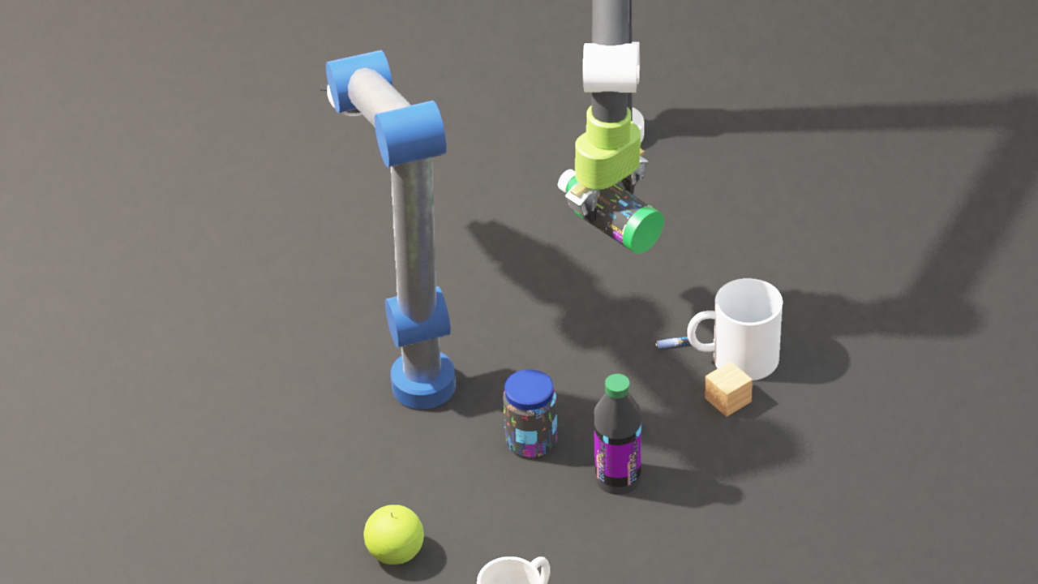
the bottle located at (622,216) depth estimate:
3.11 meters.
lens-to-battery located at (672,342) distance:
3.26 meters.
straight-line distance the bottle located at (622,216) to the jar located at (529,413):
0.28 meters.
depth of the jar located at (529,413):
3.07 meters.
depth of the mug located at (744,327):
3.15 meters.
